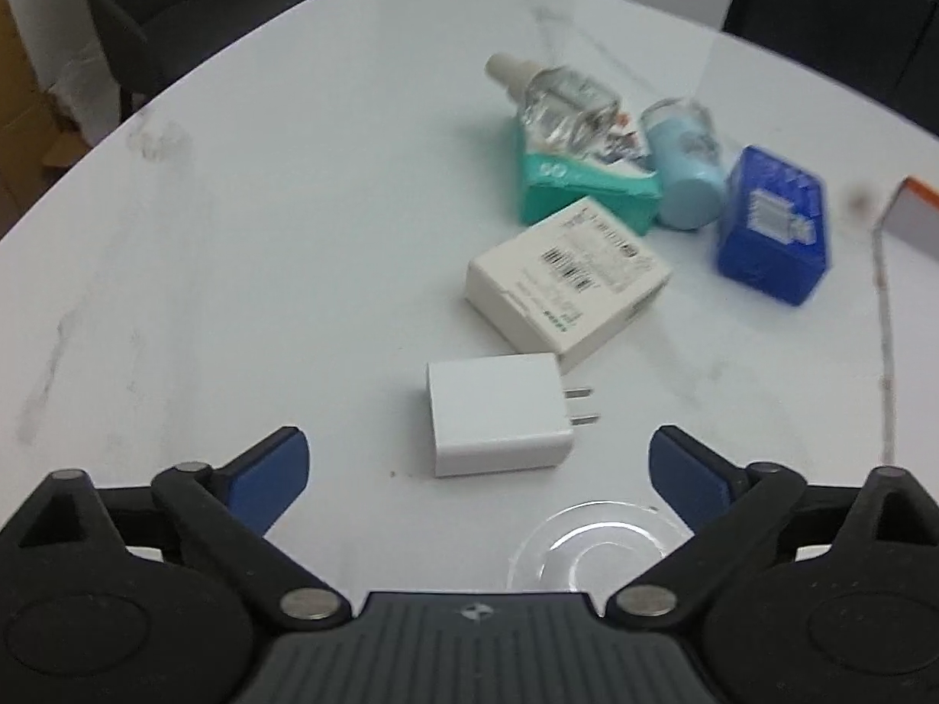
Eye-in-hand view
Query: How much jaw opening does the charger at [502, 414] require?
Result: 4.9 centimetres
Query: Depth-wise, the teal box at [617, 173] or the charger at [502, 414]: which comes first?
Result: The charger
